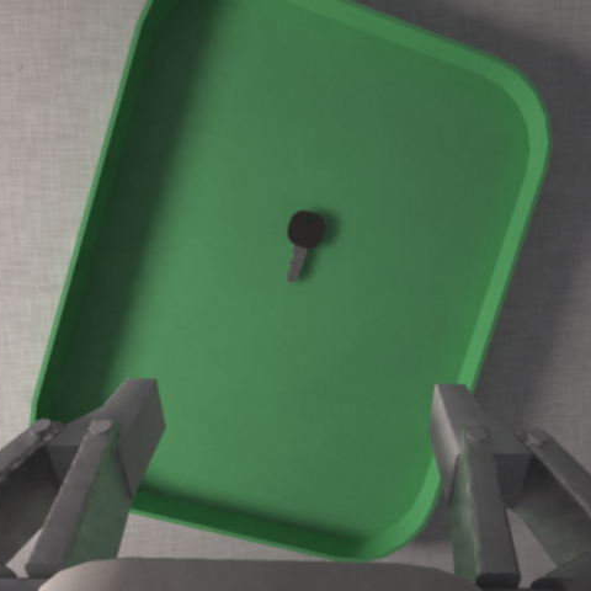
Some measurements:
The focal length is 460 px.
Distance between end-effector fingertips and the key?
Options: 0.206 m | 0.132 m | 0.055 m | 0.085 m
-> 0.132 m
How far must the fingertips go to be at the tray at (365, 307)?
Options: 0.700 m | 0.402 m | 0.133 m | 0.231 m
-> 0.133 m
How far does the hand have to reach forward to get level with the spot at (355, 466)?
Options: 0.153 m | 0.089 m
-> 0.089 m
